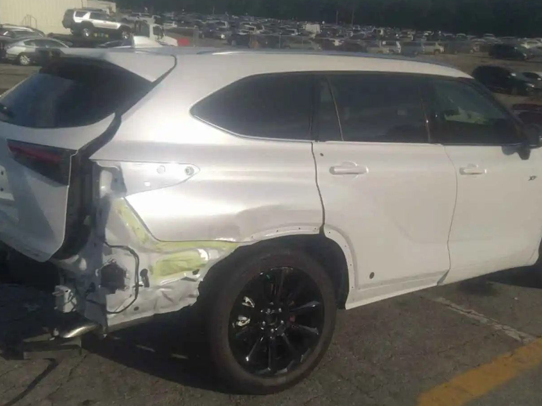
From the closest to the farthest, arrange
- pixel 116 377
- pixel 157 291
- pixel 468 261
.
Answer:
pixel 157 291 < pixel 116 377 < pixel 468 261

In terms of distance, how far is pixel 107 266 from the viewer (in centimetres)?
311

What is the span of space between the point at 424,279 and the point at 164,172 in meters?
2.00

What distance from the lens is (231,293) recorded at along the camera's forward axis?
3380 mm

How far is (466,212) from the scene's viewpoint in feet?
14.5

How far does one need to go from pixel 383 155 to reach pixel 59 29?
48.0m

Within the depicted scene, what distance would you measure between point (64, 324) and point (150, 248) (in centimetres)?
64

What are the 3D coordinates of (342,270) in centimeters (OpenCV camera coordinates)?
(42, 39, 388)

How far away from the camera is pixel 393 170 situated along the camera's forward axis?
396 centimetres

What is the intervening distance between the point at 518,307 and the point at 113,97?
353 centimetres

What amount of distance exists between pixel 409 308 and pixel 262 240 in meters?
2.04

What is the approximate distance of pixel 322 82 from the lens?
3896mm

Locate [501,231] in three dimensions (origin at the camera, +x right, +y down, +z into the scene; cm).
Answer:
(163, 20, 472)

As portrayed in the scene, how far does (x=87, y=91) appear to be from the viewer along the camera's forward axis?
3.50 metres

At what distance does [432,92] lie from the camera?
14.3 feet

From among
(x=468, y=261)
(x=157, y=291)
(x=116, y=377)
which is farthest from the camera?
(x=468, y=261)

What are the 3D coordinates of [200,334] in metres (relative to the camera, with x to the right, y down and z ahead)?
(-0.36, 0.68, 3.44)

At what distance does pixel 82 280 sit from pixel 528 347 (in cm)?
300

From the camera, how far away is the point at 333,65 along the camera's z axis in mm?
3999

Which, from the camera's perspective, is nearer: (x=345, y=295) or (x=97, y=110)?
(x=97, y=110)

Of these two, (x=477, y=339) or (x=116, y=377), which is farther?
(x=477, y=339)

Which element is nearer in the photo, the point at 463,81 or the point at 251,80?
the point at 251,80

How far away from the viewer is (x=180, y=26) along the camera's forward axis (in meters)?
59.3
